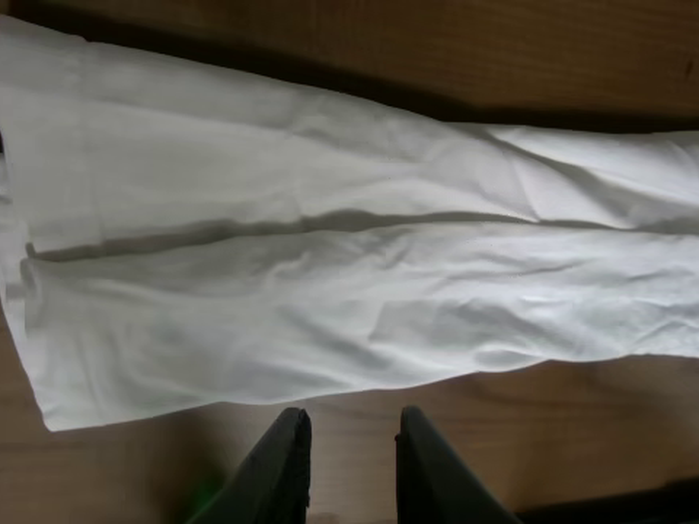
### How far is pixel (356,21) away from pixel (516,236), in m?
About 0.115 m.

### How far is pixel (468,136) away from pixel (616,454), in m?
About 0.328 m.

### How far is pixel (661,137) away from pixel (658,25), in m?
About 0.050 m.

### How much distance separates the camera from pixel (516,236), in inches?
About 8.5 in.

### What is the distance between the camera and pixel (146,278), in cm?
About 17.5 cm.

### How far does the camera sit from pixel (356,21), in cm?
About 17.4 cm.

